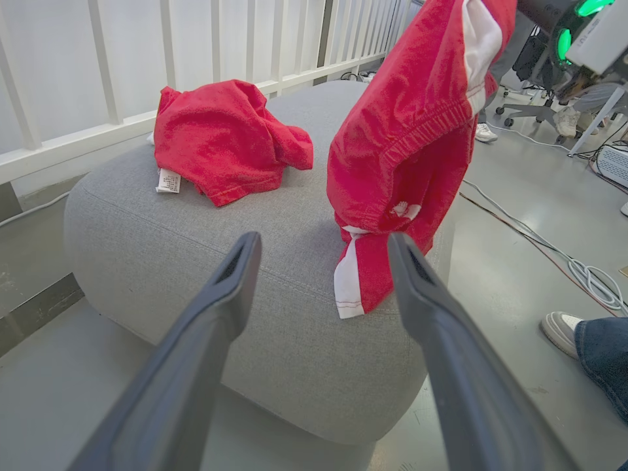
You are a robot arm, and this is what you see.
What's the distance from my viewpoint to the white railing at (x=91, y=131)?
Answer:
approx. 0.697 m
Does the spot at (x=239, y=413) appear closer to the camera than the spot at (x=4, y=146) in this picture? (yes/no)
Answer:
yes
The spot at (x=400, y=434) or the small white tag at (x=168, y=181), which one's closer?
Answer:
the small white tag at (x=168, y=181)
Work out how far the spot at (x=593, y=445) is from the camera's viewpoint.
Answer:
approx. 0.565 m
how far is it the white railing at (x=91, y=131) to the small white tag at (x=168, y=181)
Answer:
approx. 0.466 m
0.5 m: is the spot at (x=498, y=243) farther than that from the camera? (yes/no)
Answer:
yes
How far off is the spot at (x=21, y=261) from whoever took this picture?
Answer:
approx. 0.607 m
